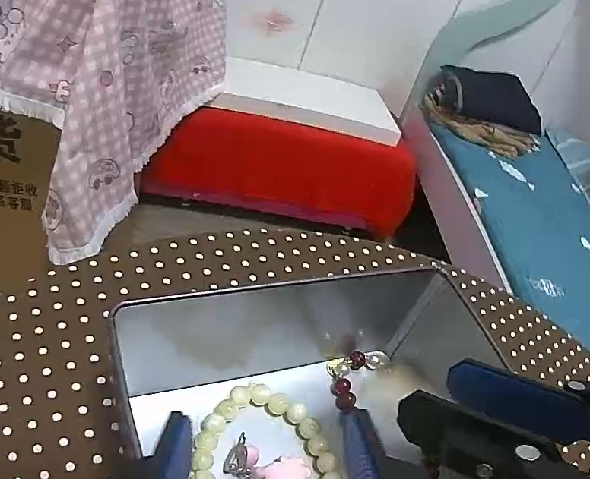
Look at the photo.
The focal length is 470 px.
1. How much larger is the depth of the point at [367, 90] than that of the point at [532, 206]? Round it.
0.4 metres
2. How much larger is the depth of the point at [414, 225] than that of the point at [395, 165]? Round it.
0.3 metres
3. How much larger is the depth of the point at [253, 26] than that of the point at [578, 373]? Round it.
1.1 metres
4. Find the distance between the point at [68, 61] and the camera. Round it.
0.6 metres
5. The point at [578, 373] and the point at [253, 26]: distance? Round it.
1.4 metres
